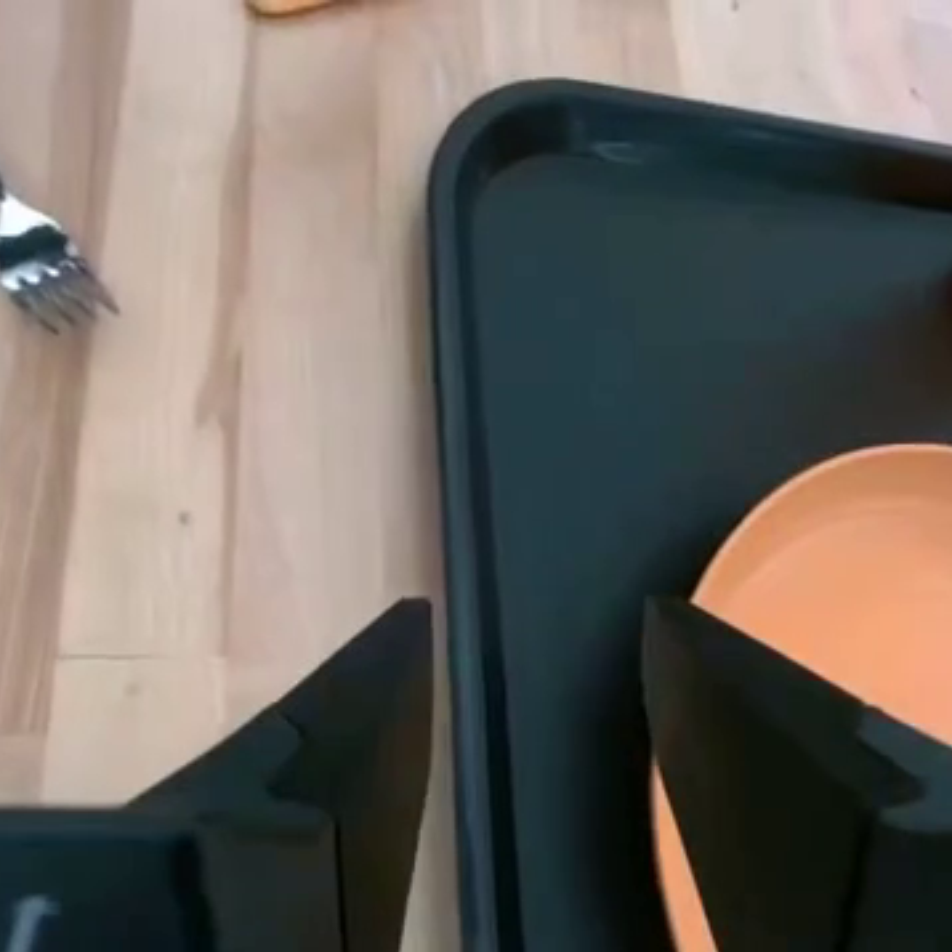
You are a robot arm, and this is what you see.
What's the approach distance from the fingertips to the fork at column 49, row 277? ~18.6 centimetres
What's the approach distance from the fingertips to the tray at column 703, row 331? ~24.0 centimetres
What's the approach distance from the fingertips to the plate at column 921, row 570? ~18.9 centimetres
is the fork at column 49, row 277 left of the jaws yes
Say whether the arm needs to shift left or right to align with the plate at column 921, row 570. right
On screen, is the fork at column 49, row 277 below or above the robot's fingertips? above
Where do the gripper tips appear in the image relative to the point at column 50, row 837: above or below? above
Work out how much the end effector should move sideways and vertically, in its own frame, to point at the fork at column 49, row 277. 14.2 centimetres left; 2.1 centimetres up
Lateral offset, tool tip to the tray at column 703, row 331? 8.5 centimetres right
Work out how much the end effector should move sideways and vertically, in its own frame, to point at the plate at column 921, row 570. 16.0 centimetres right; 8.4 centimetres down
